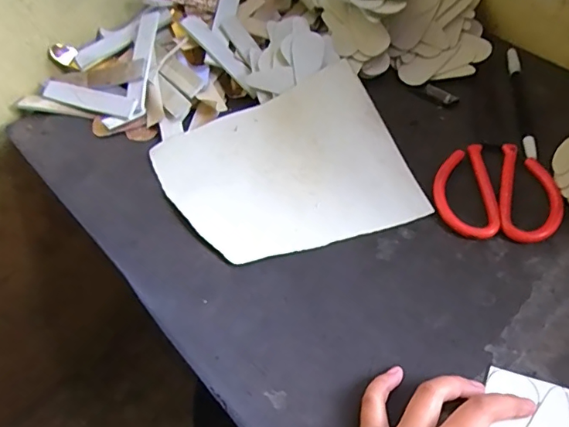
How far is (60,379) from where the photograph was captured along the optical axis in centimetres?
78.0

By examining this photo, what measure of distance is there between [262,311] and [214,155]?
0.511 feet

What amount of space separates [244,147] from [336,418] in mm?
239

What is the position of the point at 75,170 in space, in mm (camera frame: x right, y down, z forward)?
(-186, -38, 441)

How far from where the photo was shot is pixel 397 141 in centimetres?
42.9

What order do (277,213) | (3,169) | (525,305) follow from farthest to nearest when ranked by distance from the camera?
(3,169) > (277,213) > (525,305)

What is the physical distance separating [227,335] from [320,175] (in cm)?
15.6

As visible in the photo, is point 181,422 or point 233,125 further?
point 181,422

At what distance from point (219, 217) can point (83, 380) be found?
1.812ft

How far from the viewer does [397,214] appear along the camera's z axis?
0.39 meters

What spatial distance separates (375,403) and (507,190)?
0.682ft

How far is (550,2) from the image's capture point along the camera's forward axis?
17.86 inches

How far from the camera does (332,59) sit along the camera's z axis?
46.1 centimetres

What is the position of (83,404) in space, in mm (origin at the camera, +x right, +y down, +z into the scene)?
(-318, 303, 780)

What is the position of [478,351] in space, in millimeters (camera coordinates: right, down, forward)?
(134, 95, 327)

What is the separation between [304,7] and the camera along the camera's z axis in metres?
0.54

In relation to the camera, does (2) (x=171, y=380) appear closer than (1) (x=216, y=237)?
No

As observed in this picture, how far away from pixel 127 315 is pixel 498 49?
649mm

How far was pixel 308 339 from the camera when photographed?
1.100 ft

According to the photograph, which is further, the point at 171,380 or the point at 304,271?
the point at 171,380

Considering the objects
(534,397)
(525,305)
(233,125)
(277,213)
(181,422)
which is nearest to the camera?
(534,397)

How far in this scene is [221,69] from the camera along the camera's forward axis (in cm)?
49.8

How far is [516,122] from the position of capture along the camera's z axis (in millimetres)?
435
